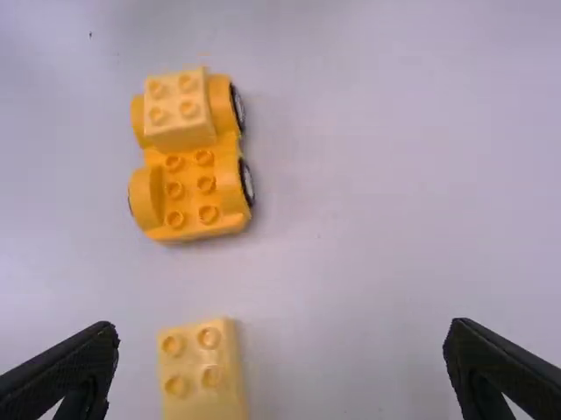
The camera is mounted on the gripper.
Any idea how wide the pale yellow block is?
1) 2 cm
2) 3 cm
Answer:
2)
How far away does the yellow brick sit from the point where this was shot?
1) 15 cm
2) 24 cm
3) 6 cm
4) 9 cm
Answer:
1)
What's the camera's distance to the pale yellow block?
1) 30 cm
2) 17 cm
3) 51 cm
Answer:
2)
